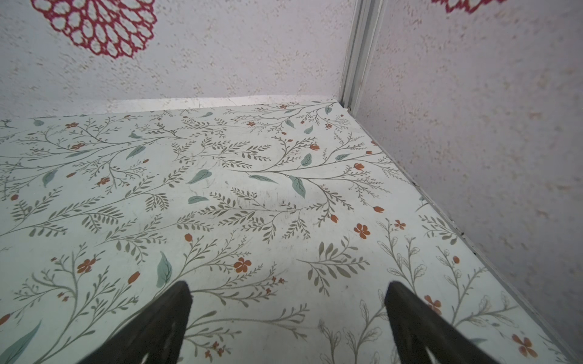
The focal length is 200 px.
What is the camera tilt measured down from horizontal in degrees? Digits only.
43
